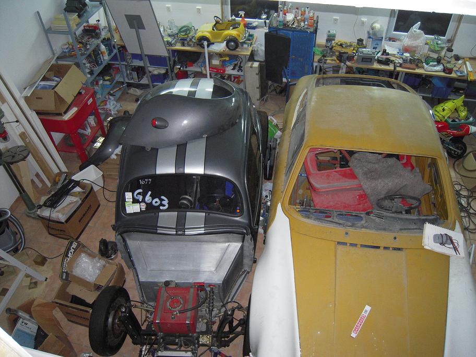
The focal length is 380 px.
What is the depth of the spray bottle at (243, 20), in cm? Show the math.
Endpoints: (241, 11), (244, 28)
Actual size ≈ 26.8 cm
Apparent size = √((244 - 241)² + (28 - 11)²) = 17 px
Distance = focal length · actual size / apparent size = 380 · 26.8 / 17 = 599.1 cm
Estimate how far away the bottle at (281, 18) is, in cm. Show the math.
Endpoints: (281, 10), (281, 27)
Actual size ≈ 25.2 cm
Apparent size = 27 - 10 = 17 px
Distance = focal length · actual size / apparent size = 380 · 25.2 / 17 = 563.3 cm
